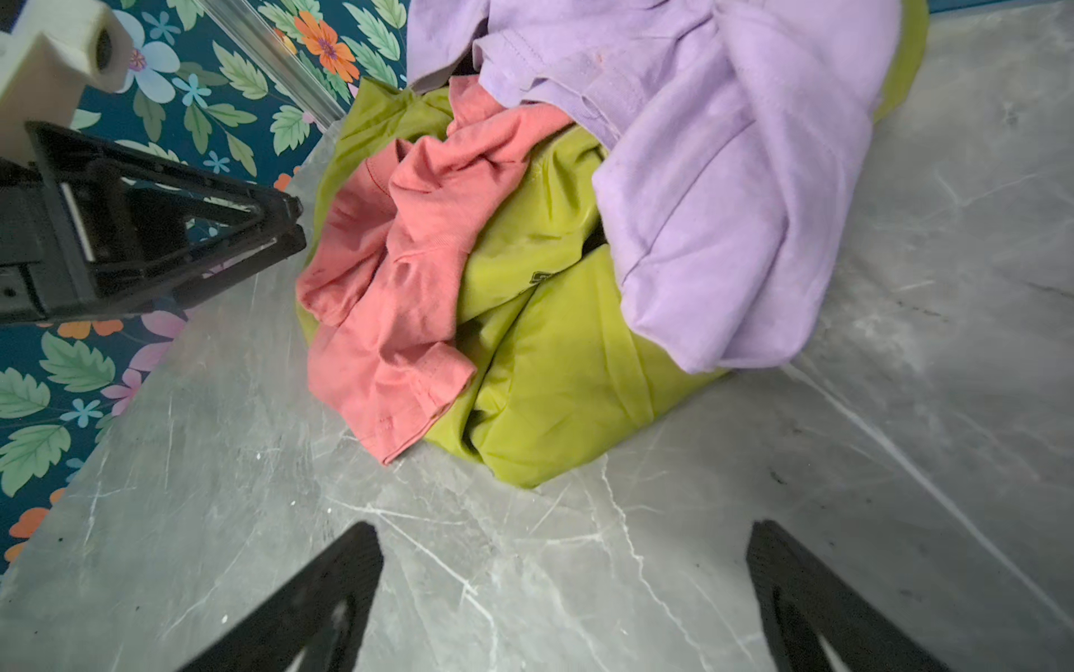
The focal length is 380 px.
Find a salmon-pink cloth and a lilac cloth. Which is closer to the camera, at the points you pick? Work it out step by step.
Salmon-pink cloth: pixel (415, 204), depth ~ 19.6 cm
Lilac cloth: pixel (725, 96), depth ~ 14.7 cm
Compare the depths: 14.7 < 19.6
Answer: lilac cloth
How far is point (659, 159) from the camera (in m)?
0.148
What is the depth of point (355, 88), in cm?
56.6
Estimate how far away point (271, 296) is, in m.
0.421
